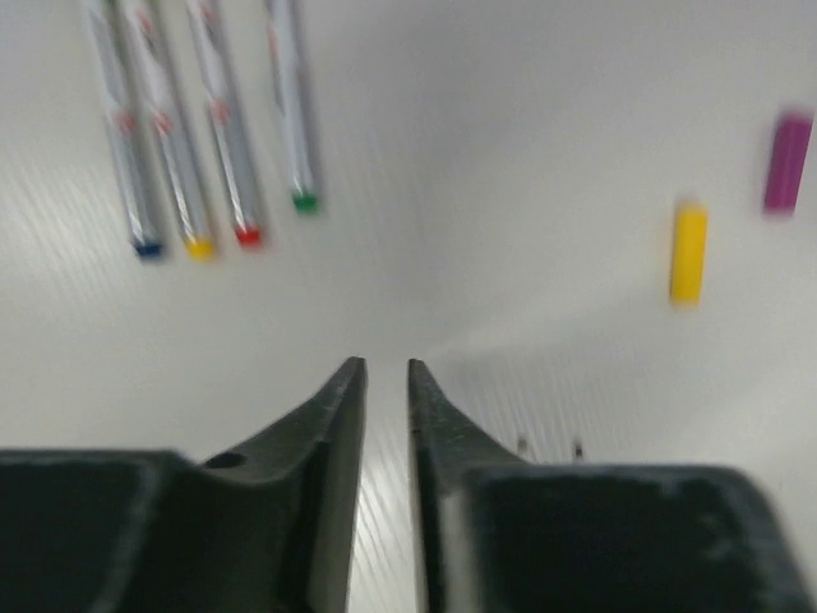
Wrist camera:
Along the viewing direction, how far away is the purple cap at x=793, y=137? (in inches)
About 8.3 inches.

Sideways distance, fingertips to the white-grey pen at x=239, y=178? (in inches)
Left by 2.7 inches.

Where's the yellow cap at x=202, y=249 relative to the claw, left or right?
Left.

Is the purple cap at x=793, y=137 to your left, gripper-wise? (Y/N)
N.

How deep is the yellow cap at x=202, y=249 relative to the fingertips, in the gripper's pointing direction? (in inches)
About 2.4 inches.

